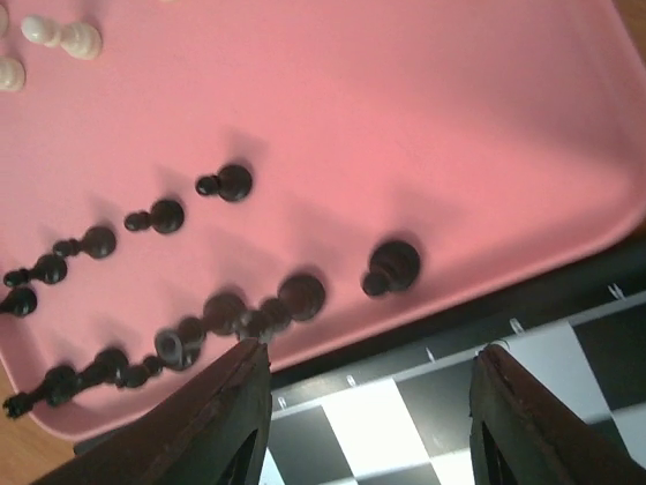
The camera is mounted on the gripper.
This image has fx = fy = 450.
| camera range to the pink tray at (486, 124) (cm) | 15 |
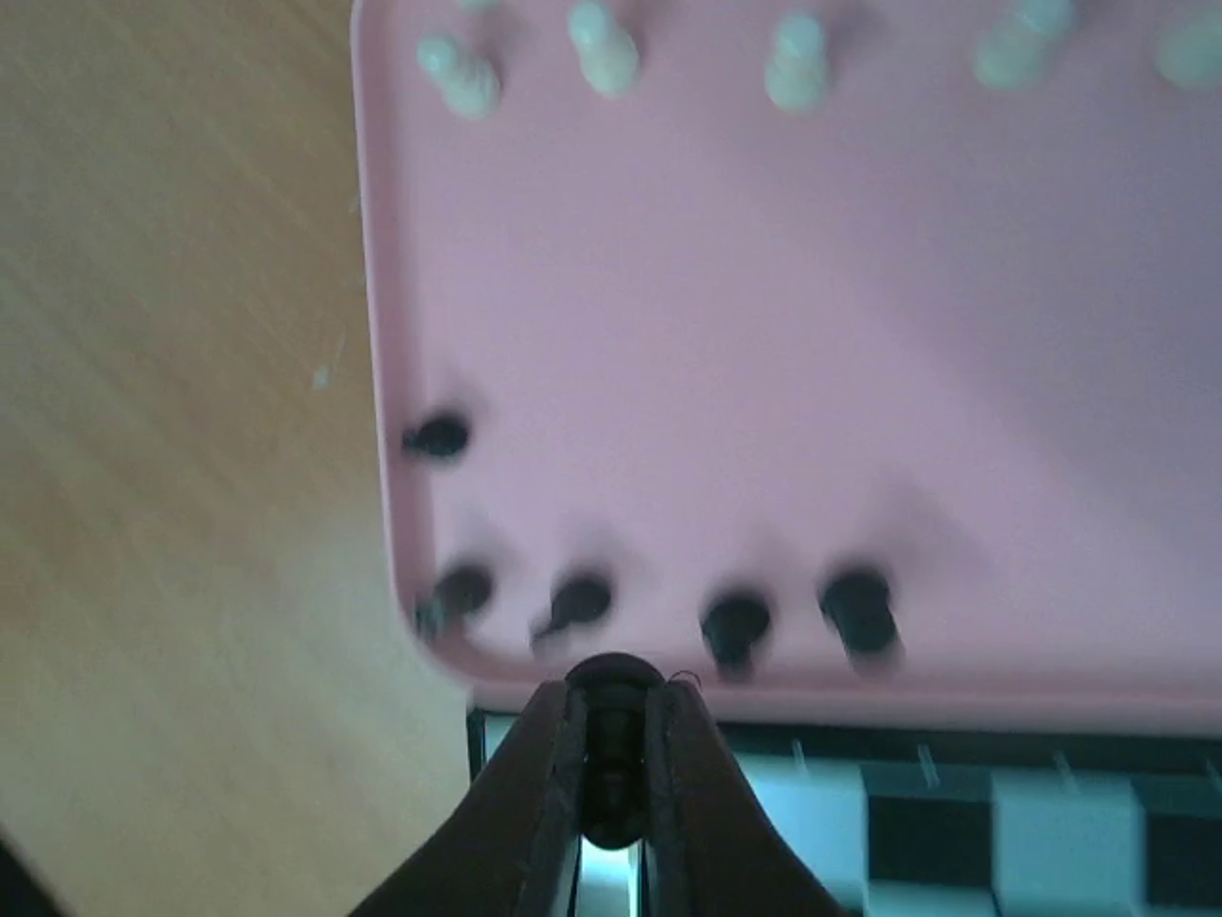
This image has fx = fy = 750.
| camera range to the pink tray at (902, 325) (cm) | 19 |
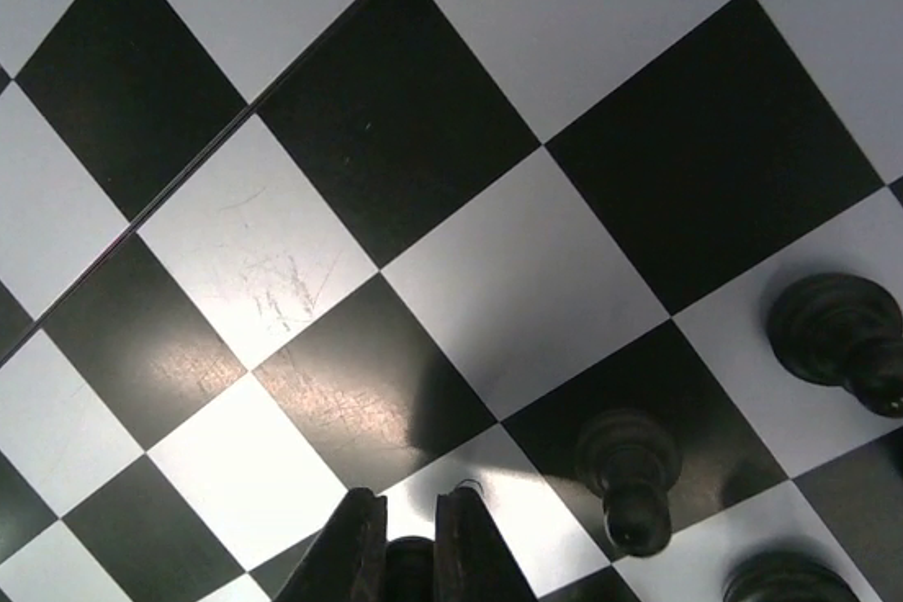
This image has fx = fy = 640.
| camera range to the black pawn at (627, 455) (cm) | 9 |
